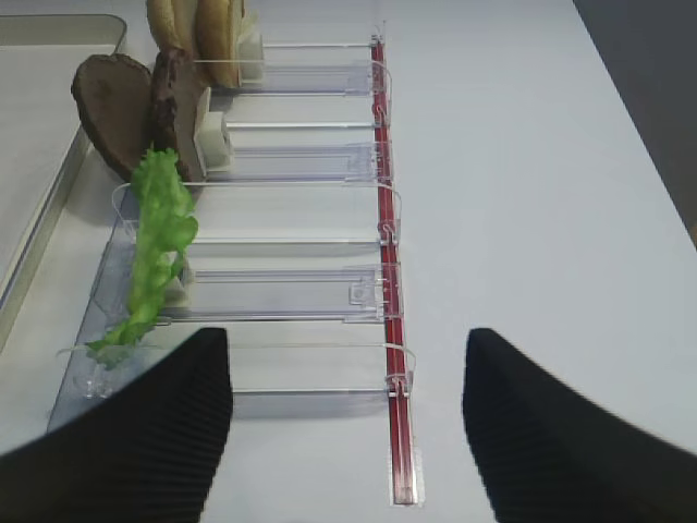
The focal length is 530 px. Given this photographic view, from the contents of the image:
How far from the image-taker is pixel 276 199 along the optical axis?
1.251 ft

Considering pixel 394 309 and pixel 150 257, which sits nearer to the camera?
pixel 150 257

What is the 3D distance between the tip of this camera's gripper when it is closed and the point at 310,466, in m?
0.174

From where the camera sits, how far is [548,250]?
1.161ft

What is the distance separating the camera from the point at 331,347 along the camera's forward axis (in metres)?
0.311

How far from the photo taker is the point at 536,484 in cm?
8.2

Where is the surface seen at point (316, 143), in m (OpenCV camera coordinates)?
(-0.028, -0.080, 0.417)

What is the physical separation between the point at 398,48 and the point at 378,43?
20 millimetres

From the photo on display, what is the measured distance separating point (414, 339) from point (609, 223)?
0.165 metres

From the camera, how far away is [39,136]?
41.8cm

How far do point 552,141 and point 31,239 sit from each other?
0.374 meters

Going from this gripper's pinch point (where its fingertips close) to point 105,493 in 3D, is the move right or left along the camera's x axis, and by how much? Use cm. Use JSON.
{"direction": "left", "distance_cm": 2.8}

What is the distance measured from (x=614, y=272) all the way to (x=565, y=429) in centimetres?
30.0

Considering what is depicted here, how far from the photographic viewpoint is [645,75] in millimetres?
573

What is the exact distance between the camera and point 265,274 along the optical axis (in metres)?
0.342

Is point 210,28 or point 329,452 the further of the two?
point 210,28

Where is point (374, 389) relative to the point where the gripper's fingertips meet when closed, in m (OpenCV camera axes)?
(0.013, 0.055, 0.173)

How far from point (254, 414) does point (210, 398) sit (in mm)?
193

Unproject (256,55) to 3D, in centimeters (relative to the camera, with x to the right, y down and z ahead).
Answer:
(-7.7, -15.4, 43.2)

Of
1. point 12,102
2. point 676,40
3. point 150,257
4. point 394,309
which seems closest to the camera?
point 150,257

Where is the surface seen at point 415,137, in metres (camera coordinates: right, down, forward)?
(0.051, -0.085, 0.422)

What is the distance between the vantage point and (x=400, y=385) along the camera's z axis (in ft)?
0.975

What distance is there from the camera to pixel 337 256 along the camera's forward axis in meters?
0.350

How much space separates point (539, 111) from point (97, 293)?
1.178ft

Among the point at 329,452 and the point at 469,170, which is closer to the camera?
the point at 329,452

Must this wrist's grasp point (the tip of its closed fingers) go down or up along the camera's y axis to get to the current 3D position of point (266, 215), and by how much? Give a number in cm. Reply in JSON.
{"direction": "up", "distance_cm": 4.6}

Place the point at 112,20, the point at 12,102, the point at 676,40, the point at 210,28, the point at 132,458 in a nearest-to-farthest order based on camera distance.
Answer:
the point at 132,458
the point at 210,28
the point at 12,102
the point at 112,20
the point at 676,40
